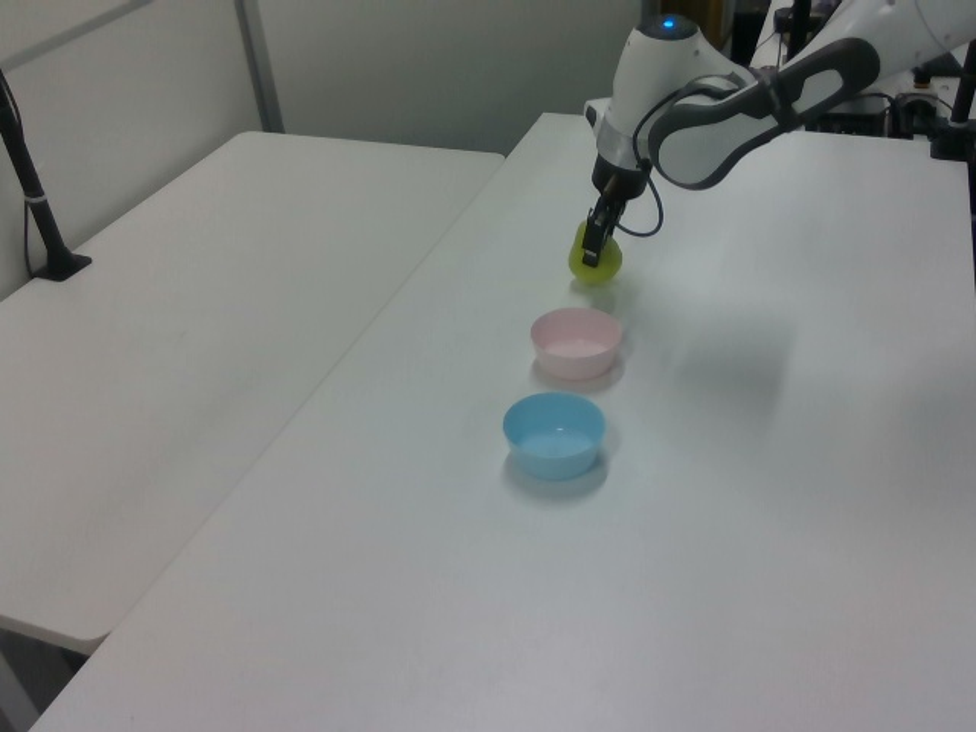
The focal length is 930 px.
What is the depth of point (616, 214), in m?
1.257
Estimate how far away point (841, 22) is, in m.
0.934
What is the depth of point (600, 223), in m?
1.225
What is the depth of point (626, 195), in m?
1.219
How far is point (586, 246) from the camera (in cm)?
126.8
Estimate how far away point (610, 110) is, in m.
1.150
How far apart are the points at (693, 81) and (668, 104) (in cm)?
3.8
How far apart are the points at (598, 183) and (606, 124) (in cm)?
8.8
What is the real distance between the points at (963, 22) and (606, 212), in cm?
47.3
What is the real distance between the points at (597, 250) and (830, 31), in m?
0.421
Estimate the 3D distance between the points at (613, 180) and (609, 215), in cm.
5.3
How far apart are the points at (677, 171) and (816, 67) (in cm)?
17.9
